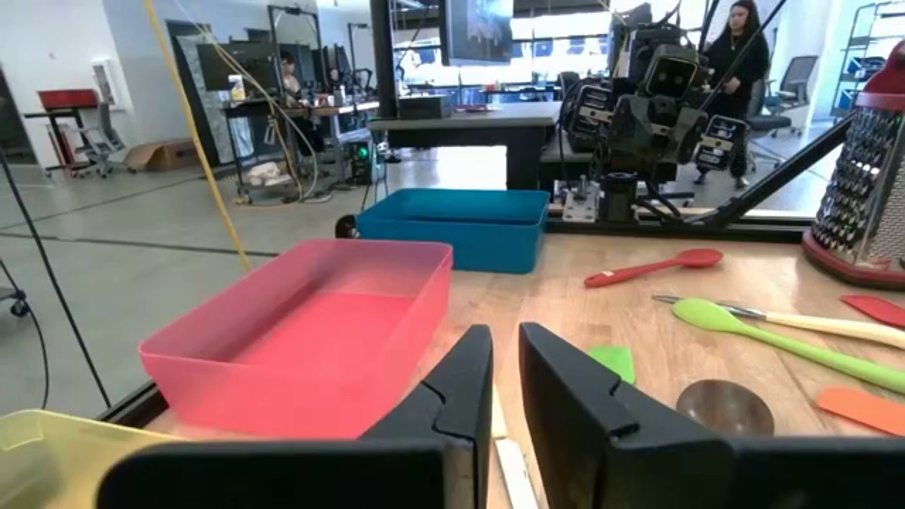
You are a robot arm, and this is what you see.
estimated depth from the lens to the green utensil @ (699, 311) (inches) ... 18.3
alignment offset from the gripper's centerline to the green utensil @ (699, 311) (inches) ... right: 9.3 / down: 6.1
